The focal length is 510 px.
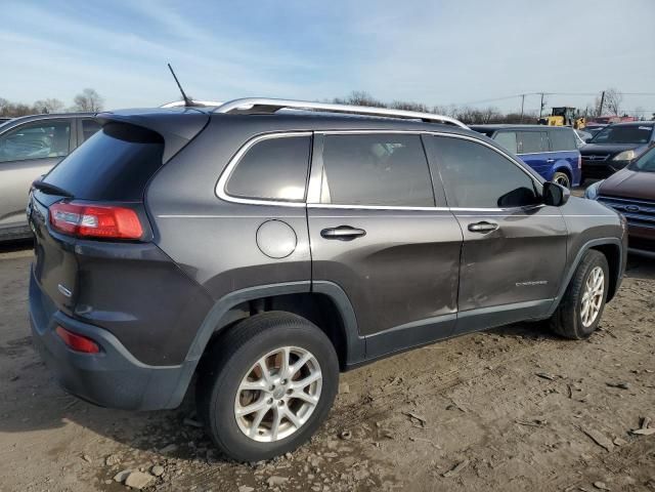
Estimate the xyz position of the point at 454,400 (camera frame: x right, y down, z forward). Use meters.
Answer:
(0.82, 0.99, 3.31)

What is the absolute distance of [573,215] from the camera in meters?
3.94

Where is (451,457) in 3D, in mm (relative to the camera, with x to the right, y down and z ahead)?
(661, 1124, 2732)

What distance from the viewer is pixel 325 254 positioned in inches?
104

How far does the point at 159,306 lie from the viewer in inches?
89.3

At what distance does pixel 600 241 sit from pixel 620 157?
10.00 m

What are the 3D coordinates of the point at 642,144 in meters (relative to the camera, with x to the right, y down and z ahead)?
(7.95, -2.57, 12.98)

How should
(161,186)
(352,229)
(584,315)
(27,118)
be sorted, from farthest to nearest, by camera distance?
(27,118) → (584,315) → (352,229) → (161,186)

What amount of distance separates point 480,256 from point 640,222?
4126mm

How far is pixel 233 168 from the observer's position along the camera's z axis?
2.50 metres

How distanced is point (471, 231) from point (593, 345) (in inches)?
70.5

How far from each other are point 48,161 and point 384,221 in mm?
5507

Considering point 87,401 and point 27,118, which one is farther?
point 27,118

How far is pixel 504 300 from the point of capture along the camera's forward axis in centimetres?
355

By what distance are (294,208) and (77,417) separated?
1833 mm

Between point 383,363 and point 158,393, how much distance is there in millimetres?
1886

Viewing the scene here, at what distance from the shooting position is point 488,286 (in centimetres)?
342

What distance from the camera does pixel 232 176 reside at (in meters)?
2.49

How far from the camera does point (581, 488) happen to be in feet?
8.21

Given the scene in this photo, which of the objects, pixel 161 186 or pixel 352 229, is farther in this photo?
pixel 352 229

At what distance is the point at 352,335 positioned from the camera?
2848mm

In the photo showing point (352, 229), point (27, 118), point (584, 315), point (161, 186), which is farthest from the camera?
point (27, 118)

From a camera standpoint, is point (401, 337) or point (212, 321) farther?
point (401, 337)
